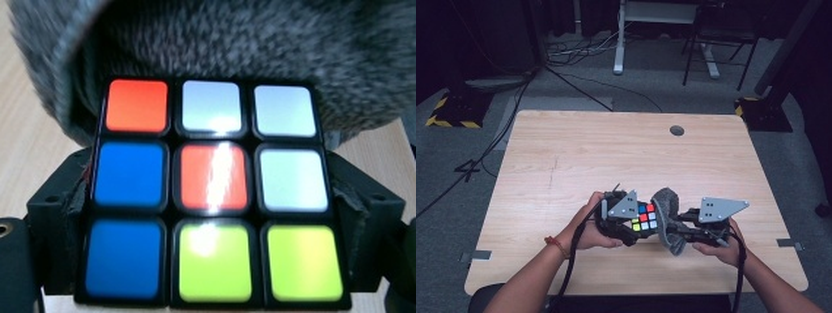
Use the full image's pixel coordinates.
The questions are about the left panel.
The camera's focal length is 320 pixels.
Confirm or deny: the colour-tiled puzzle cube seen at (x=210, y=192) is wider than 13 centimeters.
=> no
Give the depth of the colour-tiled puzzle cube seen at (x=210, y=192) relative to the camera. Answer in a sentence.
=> The colour-tiled puzzle cube seen at (x=210, y=192) sits about 7.7 centimeters away.
